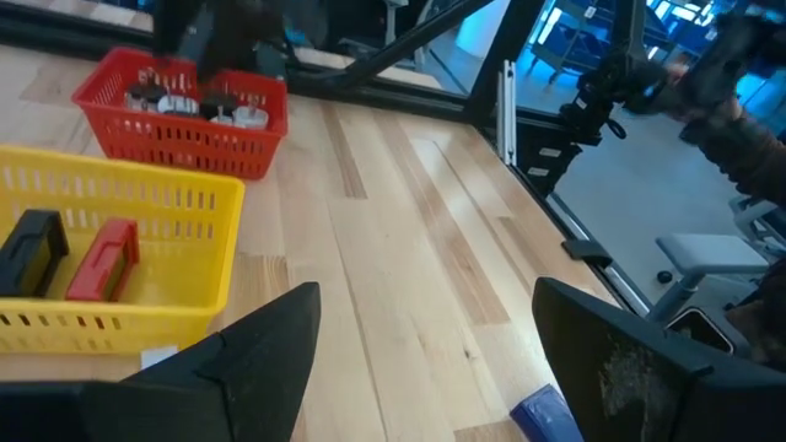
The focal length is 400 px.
Question: from the fingertips, is the red block @ (111,259) under 16 in away
Answer: yep

Question: What left-right and up-down translation of the end effector aligns it with the blue block @ (542,415), leaving depth alone?
Answer: right by 3.3 in, then down by 5.7 in

Question: Project the fingertip-to-blue block @ (542,415) vector onto the approach axis: how long is it?
Answer: about 3.9 in

